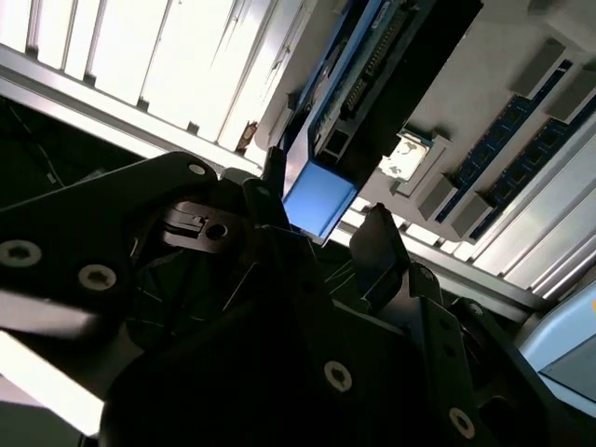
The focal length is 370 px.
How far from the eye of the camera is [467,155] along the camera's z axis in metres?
0.291

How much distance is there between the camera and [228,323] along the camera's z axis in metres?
0.074

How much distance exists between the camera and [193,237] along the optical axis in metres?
0.102

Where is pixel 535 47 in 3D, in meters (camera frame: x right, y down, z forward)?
(0.167, -0.121, 0.254)

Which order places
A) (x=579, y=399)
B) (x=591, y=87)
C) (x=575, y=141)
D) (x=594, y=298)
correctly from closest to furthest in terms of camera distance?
(x=591, y=87), (x=575, y=141), (x=594, y=298), (x=579, y=399)

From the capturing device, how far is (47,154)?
45.44 inches

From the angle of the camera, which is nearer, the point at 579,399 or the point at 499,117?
the point at 499,117

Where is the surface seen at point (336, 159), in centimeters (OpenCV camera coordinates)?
(1.5, -2.3, 13.5)

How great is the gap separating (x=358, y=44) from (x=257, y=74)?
0.453 feet

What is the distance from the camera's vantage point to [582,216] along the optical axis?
0.329 meters

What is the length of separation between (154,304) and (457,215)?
1386mm

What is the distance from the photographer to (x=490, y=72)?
261mm

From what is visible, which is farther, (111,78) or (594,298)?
(594,298)

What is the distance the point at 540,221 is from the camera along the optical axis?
33.1 centimetres

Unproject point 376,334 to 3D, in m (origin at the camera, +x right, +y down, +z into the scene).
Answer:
(0.019, 0.027, 0.088)

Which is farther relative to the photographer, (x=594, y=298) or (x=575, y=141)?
(x=594, y=298)

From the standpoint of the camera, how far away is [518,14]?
0.244 metres

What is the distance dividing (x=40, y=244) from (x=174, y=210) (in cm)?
3.6

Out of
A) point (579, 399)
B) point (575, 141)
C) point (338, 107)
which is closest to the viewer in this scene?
point (338, 107)

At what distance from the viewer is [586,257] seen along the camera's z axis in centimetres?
35.2

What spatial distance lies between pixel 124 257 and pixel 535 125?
31.2 centimetres

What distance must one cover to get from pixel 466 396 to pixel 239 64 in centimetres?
25.3

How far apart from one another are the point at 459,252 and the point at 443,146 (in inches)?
4.71
